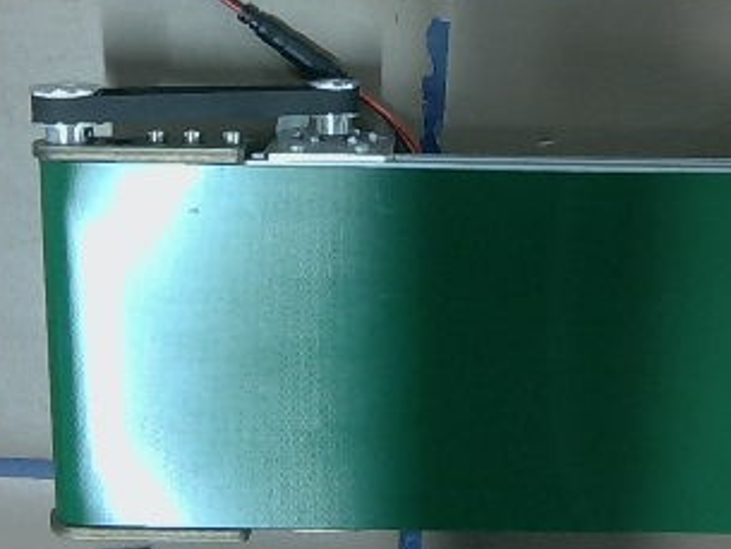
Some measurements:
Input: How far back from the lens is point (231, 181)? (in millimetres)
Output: approximately 418 mm
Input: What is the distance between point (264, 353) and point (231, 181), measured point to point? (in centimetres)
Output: approximately 7 cm
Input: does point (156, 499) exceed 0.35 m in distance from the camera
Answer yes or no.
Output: yes
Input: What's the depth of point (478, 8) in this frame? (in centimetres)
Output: approximately 47 cm
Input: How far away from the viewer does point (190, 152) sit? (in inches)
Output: approximately 16 in
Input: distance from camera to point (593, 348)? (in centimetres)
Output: approximately 43 cm
